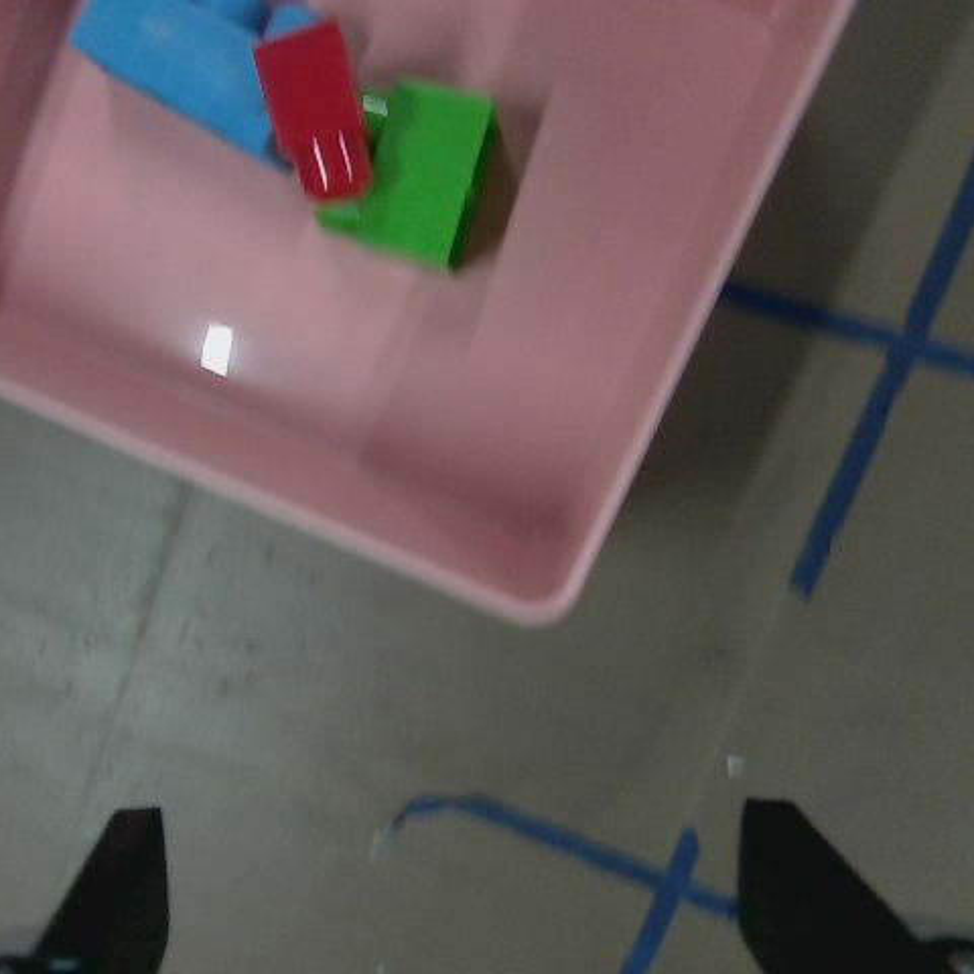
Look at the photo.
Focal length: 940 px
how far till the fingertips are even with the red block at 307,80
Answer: Something like 8 in.
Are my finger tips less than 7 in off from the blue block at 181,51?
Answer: No.
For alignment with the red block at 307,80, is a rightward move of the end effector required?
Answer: No.
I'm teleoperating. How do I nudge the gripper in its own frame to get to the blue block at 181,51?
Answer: It's 3 in left, 8 in up and 9 in forward.
